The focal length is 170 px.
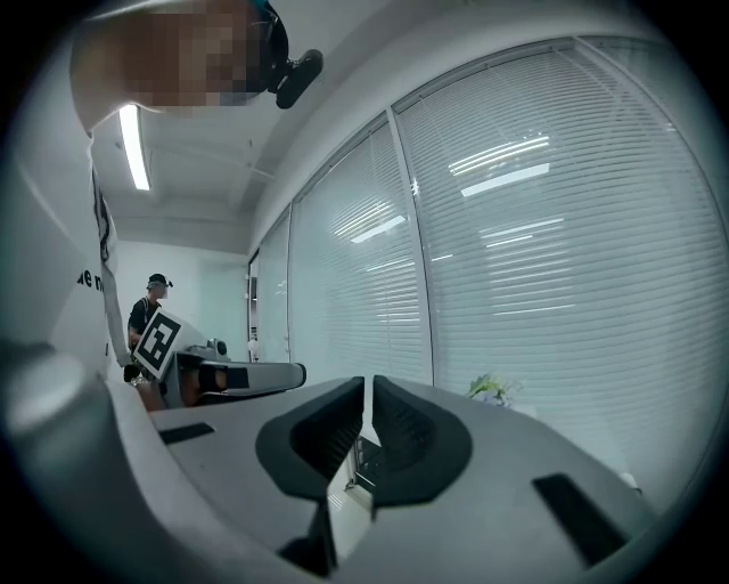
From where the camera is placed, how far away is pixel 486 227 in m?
0.41

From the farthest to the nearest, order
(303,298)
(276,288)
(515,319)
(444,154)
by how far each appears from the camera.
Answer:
(276,288)
(303,298)
(444,154)
(515,319)

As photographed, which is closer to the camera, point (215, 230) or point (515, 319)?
point (515, 319)

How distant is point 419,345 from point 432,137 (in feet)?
2.63

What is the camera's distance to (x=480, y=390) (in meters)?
0.26

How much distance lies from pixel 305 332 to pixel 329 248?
1.812 ft

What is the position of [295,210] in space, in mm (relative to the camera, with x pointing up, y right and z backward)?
(715, -620, -1376)

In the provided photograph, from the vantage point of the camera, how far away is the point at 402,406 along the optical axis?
71 mm

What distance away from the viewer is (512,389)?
0.24m

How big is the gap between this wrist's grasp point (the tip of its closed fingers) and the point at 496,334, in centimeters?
45.4

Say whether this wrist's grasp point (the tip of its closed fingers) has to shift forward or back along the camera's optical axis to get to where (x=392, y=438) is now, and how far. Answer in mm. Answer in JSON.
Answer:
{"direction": "back", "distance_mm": 30}

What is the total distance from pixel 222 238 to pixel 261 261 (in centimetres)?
188.7

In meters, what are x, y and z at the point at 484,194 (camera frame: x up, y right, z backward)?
(0.291, 0.357, -0.415)

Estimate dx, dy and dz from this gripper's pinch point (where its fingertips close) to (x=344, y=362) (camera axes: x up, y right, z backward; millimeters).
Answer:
(-282, -93, -669)

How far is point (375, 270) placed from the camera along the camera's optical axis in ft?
2.24

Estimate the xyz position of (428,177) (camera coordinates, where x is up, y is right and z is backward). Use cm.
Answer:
(41.9, 23.2, -54.3)

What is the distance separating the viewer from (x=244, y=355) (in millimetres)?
2767

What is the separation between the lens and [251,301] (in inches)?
115.79

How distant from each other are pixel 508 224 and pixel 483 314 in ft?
0.85

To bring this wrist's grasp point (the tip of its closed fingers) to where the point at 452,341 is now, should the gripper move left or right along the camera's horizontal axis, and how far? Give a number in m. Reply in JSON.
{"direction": "right", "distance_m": 0.263}

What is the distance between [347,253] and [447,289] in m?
0.49

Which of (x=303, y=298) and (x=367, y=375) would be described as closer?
(x=367, y=375)

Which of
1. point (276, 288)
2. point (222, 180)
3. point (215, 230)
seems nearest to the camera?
point (276, 288)

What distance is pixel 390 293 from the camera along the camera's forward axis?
24.69 inches

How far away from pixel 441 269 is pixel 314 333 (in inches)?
30.70

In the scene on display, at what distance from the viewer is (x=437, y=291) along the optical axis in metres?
0.51

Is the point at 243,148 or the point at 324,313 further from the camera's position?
the point at 243,148
